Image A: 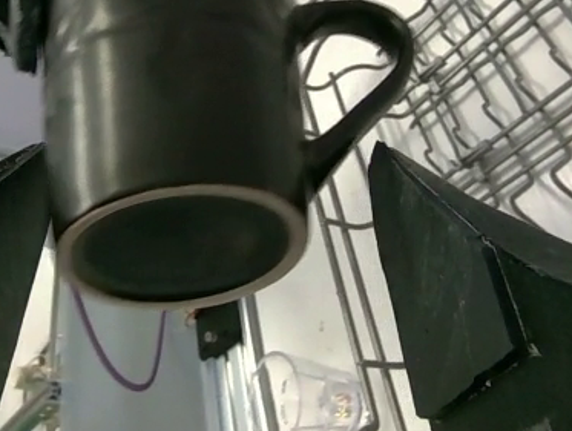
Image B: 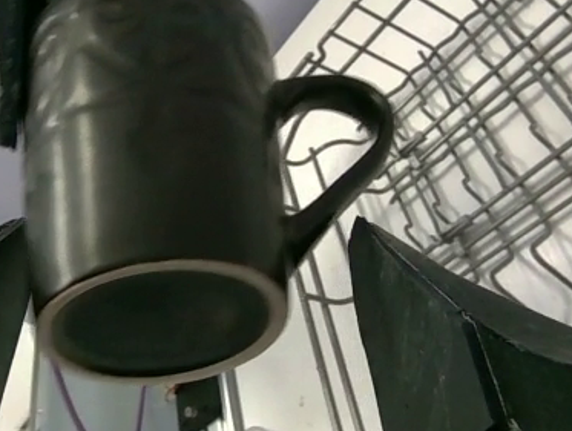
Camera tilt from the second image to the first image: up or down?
down

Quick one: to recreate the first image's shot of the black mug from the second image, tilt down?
yes

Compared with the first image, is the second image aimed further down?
no

